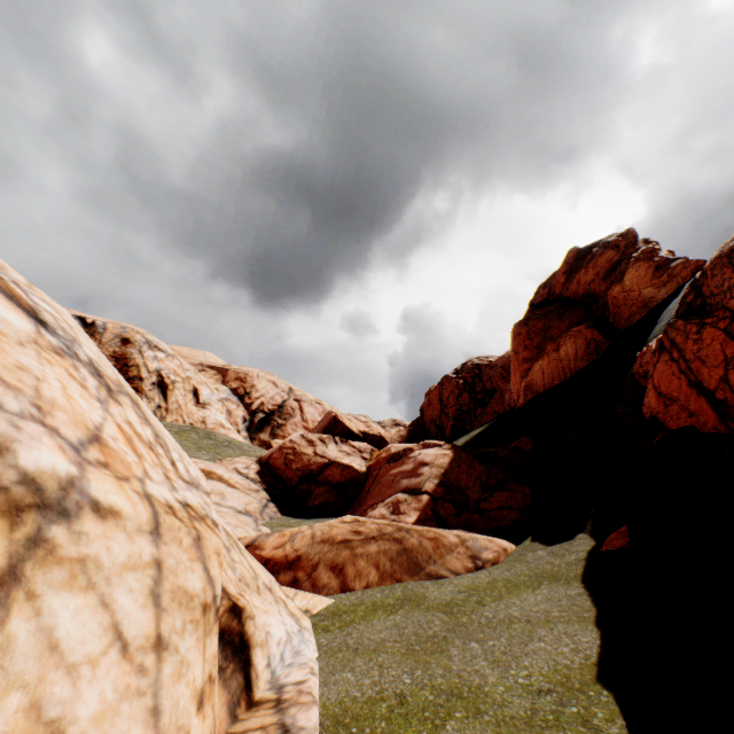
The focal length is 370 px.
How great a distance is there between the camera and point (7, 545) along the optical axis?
196 cm

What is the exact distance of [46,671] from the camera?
75.7 inches

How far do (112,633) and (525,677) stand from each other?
536cm

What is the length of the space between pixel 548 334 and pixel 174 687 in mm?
25764

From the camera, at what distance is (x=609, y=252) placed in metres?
21.4

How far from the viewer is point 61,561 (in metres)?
2.19

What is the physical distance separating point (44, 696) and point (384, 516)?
1264cm

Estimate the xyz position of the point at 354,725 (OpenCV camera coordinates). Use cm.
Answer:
(-14, 427, 438)

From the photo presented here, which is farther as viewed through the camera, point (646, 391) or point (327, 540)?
point (646, 391)

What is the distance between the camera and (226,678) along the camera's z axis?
4.48m

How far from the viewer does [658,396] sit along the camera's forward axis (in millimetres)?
9922

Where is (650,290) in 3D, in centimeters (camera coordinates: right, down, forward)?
(1416, -381, 1831)

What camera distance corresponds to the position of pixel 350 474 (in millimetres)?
19453

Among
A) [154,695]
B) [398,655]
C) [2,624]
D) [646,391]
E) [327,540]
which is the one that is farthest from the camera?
[646,391]

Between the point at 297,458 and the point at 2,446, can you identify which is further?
the point at 297,458

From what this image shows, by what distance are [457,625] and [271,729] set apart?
349 centimetres

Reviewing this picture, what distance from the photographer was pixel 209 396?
186 ft

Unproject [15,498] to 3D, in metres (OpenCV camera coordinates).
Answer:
(-1.99, 0.74, 2.08)

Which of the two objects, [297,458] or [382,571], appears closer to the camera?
[382,571]

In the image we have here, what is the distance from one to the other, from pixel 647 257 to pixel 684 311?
40.1 feet

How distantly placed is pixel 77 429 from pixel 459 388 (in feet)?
145

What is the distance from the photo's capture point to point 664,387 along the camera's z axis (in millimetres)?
9680

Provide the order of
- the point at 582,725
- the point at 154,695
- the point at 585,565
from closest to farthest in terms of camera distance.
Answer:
the point at 154,695, the point at 582,725, the point at 585,565
